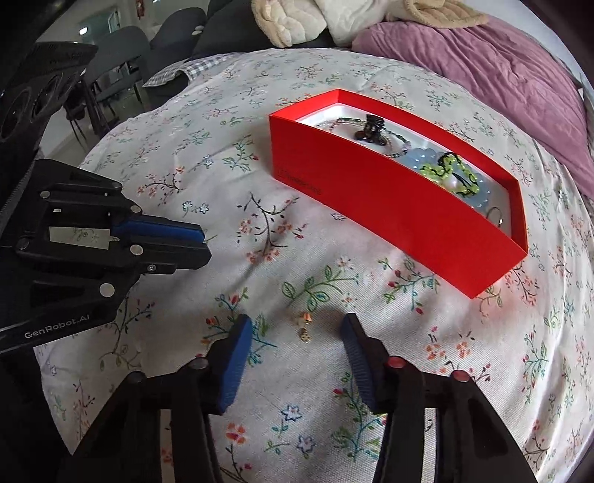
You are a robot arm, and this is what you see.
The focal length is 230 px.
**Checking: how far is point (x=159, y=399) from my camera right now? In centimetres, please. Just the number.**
5.6

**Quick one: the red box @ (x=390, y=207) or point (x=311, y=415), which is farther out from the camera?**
red box @ (x=390, y=207)

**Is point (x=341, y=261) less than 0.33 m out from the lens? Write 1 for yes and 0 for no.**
1

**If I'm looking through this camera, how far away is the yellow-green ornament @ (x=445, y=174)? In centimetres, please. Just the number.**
12.1

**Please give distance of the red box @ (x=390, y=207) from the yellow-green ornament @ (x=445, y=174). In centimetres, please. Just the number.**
5.2

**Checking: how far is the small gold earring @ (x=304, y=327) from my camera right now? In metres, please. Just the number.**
0.118

